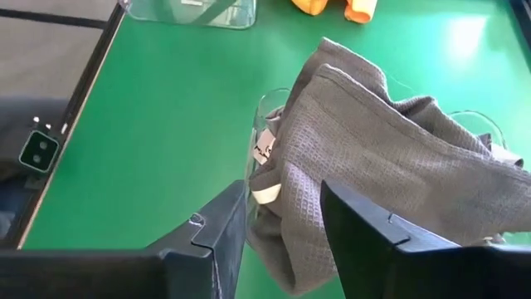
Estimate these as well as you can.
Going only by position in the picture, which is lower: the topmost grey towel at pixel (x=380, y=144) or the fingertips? the fingertips
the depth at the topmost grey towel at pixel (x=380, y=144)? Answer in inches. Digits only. 9.3
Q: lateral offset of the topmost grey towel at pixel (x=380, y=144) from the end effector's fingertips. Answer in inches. right 3.5
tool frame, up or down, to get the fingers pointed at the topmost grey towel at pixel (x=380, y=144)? down
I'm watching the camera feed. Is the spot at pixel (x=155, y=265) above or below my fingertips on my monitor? below
